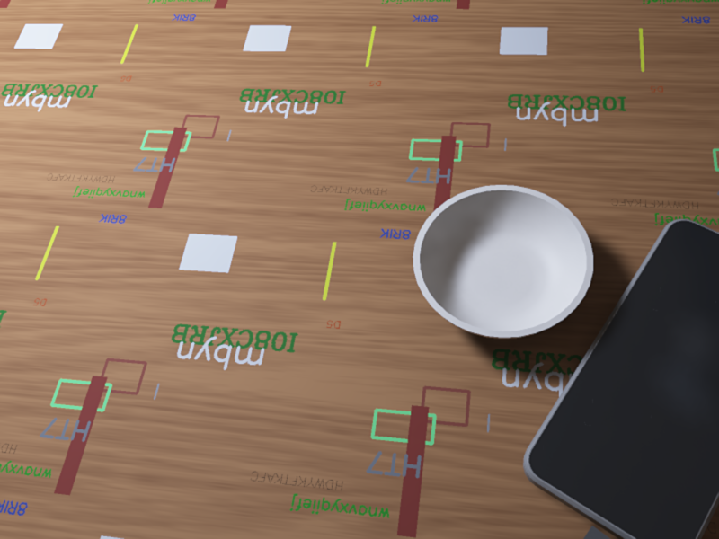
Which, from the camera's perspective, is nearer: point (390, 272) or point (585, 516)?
point (585, 516)

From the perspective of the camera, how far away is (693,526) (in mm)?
301

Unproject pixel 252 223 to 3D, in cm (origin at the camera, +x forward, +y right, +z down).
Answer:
(41.0, -5.7, -2.5)

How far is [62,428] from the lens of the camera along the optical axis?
364 mm

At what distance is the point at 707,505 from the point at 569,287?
107 mm

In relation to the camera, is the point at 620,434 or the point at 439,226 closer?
the point at 620,434

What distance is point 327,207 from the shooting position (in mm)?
409

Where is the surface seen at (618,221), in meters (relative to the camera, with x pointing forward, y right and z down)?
(0.383, 0.129, -0.024)

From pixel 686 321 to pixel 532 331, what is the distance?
72 millimetres

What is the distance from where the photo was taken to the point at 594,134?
41.2 centimetres

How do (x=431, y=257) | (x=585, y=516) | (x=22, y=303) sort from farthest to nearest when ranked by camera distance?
(x=22, y=303)
(x=431, y=257)
(x=585, y=516)

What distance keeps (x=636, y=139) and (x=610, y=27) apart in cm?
8.4

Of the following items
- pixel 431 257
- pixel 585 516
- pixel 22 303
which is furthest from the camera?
pixel 22 303

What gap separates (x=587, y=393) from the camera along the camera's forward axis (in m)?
0.33

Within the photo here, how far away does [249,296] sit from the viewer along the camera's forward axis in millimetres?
388

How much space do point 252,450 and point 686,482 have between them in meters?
0.18

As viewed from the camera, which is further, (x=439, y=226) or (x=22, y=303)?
(x=22, y=303)

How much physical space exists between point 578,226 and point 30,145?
1.047ft

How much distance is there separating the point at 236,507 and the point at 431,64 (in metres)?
0.27

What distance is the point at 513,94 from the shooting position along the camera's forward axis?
17.03 inches

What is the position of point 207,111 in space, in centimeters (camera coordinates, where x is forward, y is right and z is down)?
(45.4, -9.0, -9.3)

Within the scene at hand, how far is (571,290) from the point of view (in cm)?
35.2

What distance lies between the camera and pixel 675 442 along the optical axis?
0.32m
